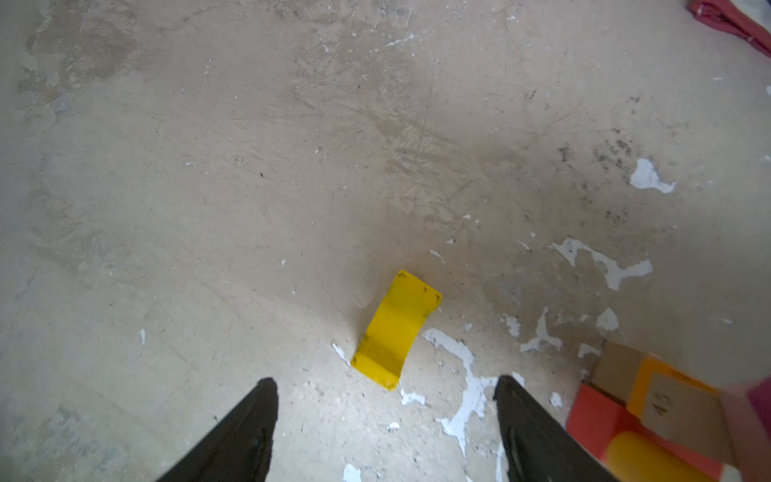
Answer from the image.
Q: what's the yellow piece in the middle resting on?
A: It's resting on a worn grey surface.
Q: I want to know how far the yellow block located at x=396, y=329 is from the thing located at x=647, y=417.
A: 5.0 inches.
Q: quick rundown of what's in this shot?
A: A wrist-camera view of a scuffed grey surface with white patches, a yellow piece in the middle, two dark fingers at the bottom edge, a cluster of colorful block-like items at lower right and something red in the top right corner.
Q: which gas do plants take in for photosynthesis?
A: carbon dioxide
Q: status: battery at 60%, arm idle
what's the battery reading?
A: The battery is at 60%.
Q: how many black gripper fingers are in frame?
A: Two black gripper fingers are visible.
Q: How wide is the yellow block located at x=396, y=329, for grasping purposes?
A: 1.1 inches.
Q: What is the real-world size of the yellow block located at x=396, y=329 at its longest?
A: 2.3 inches.
